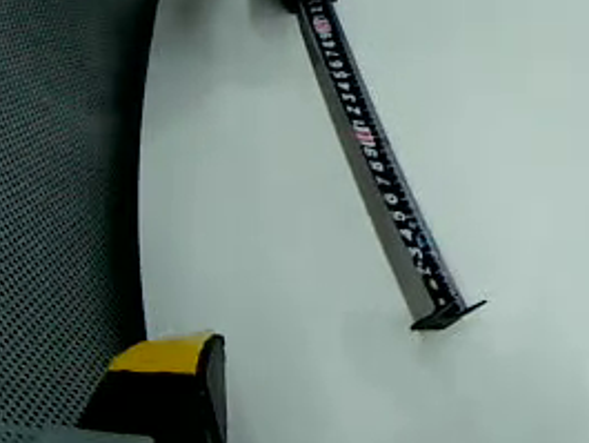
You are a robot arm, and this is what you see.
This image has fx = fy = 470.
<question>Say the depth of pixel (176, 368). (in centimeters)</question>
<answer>8.8 cm from the camera.</answer>
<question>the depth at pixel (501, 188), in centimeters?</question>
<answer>21.0 cm, roughly.</answer>
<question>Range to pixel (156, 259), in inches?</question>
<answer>It's about 9.9 in away.</answer>
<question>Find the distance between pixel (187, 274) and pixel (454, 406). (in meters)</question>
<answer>The distance is about 0.142 m.</answer>
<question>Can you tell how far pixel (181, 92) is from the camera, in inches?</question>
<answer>About 12.1 in from the camera.</answer>
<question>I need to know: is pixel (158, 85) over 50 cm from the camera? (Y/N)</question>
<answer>N</answer>
